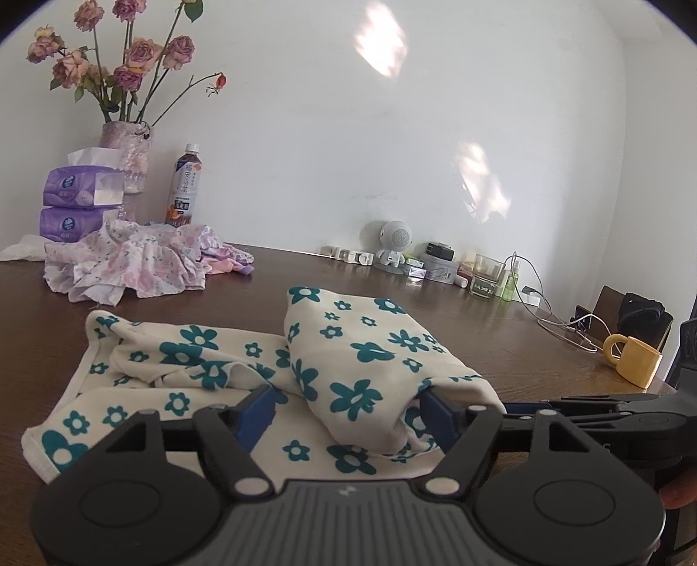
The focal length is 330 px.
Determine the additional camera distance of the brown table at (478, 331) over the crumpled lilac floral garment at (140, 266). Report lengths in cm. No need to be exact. 20cm
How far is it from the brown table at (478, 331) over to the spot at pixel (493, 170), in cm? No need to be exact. 66cm
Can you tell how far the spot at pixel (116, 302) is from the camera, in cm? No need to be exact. 27cm
